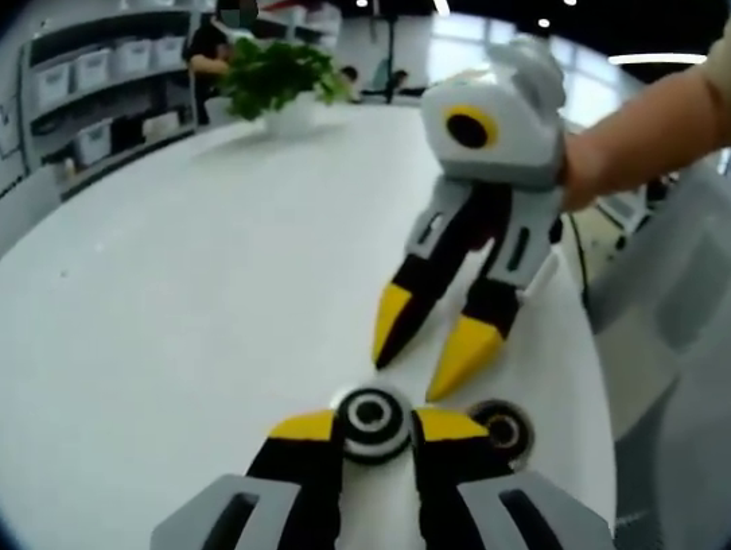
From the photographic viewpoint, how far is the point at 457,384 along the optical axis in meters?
0.131

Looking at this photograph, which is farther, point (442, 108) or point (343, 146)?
point (343, 146)

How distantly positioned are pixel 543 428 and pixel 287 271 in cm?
22.4

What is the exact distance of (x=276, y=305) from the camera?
0.676 feet

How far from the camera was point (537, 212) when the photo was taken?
0.130 metres

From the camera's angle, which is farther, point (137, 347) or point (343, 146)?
point (343, 146)

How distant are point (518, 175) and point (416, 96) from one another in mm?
3809

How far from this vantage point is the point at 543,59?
0.296 feet

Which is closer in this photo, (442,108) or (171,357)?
(442,108)

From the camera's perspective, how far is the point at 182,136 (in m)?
1.936

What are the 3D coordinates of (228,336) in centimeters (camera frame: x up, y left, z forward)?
(-4.2, 9.6, 18.0)

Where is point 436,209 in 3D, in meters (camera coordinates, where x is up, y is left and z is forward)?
(0.042, -0.045, 0.175)

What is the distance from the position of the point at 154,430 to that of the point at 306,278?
165 mm

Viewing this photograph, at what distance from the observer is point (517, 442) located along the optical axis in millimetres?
107

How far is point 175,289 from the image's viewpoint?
21.6 cm

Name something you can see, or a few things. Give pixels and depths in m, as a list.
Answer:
- leafy green plant (273, 70): 0.528 m
- white pot (291, 116): 0.653 m

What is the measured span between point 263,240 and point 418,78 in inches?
195.32

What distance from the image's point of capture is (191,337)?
176 mm
